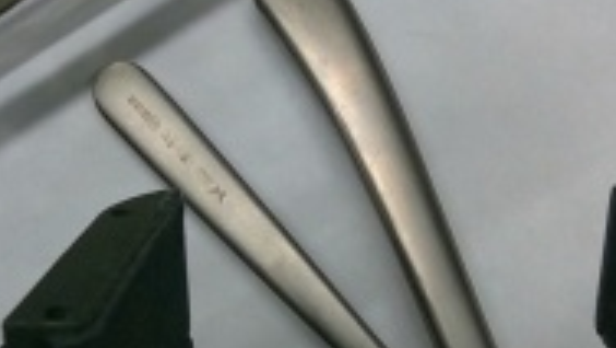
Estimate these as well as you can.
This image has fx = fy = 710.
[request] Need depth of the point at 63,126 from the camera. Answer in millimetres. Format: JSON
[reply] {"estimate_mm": 152}
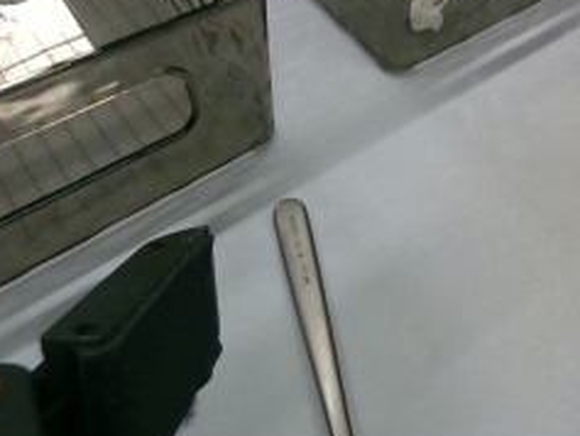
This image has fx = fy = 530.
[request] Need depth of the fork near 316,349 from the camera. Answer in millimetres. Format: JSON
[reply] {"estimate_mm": 181}
